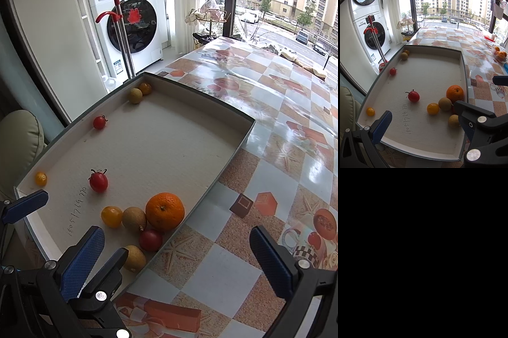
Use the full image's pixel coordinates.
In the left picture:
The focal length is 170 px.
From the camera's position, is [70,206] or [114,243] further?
[70,206]

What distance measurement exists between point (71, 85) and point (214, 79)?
65.7 cm

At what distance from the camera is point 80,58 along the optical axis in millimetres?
576

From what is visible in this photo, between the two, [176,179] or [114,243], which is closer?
[114,243]

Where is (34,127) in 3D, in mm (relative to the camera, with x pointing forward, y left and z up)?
(389, 402, 129)

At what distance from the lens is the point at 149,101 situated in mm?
274

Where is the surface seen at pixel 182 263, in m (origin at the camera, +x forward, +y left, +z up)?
(0.155, -0.012, -0.095)

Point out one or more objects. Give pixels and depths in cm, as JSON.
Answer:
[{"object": "yellow tomato", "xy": [112, 217], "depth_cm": 16.2}, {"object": "shallow white tray", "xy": [203, 97], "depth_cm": 23.4}, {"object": "dark red tomato", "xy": [150, 240], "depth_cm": 14.9}]

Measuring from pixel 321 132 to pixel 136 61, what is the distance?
140.6cm

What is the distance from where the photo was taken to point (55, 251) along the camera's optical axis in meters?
0.158

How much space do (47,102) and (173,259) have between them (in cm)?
83.9

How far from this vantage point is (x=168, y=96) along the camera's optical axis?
27.5 centimetres

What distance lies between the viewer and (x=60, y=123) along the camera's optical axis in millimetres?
722

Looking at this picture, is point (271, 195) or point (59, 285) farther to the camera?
point (271, 195)

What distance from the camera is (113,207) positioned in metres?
0.169

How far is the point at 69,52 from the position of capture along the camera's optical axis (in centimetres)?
51.2

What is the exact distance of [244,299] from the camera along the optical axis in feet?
0.420

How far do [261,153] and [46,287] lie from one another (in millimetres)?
255
